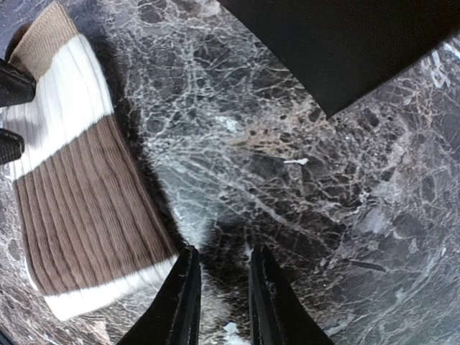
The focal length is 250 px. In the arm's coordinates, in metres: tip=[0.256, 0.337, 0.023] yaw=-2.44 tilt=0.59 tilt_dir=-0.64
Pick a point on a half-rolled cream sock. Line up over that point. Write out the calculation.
Half-rolled cream sock: at (98, 244)
Where the gripper would land: (231, 248)
Offset right in the picture ≈ -0.056 m
Offset up in the picture ≈ -0.001 m
Picture right, in the arm's axes = (cos(yaw), sin(yaw)) = (cos(-2.44), sin(-2.44)) = (-0.764, -0.645)
Picture up, in the arm's axes = (-sin(yaw), cos(yaw)) = (0.645, -0.764)
Move = offset right × picture right + offset up × picture up = -0.056 × (-0.764, -0.645) + (-0.001) × (0.645, -0.764) = (0.042, 0.037) m
Target = tip + move = (0.256, 0.337) + (0.042, 0.037) = (0.298, 0.374) m
Length of the move = √(0.042² + 0.037²) = 0.056 m
Lined up before moving (within 0.02 m)? 0.056 ≥ 0.02, so no
